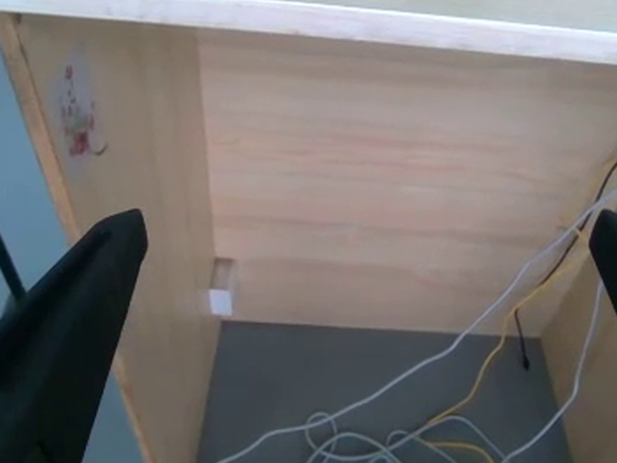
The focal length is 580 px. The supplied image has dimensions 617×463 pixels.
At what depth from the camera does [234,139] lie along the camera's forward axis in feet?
3.295

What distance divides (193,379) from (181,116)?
1.575 feet

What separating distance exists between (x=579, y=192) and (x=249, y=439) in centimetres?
78.8

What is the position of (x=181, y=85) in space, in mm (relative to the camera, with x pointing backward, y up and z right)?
(-804, 195, -166)

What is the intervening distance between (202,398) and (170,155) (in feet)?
1.860

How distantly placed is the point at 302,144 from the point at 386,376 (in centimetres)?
56.2

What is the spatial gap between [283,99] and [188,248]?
278mm

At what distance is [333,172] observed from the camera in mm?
1047

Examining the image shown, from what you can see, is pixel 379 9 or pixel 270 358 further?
pixel 270 358

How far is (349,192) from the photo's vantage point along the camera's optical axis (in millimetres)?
1075

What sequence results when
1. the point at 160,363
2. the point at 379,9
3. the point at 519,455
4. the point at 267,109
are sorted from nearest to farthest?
the point at 379,9 → the point at 160,363 → the point at 267,109 → the point at 519,455

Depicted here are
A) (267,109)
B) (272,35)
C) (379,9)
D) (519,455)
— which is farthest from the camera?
(519,455)

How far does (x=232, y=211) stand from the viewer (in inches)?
43.90

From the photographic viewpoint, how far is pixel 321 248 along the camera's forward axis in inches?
46.33

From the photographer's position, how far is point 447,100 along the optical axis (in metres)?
0.943

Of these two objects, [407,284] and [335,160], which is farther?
[407,284]

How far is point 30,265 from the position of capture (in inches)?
58.04

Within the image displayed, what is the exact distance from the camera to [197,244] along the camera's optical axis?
0.996 metres

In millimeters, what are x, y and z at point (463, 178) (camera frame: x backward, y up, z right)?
(-1048, 95, 280)

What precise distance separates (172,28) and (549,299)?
3.074 ft

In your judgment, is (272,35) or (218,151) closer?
(272,35)

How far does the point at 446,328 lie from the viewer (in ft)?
4.402

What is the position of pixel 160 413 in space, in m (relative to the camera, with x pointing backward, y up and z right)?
(-0.819, -0.251, -0.201)
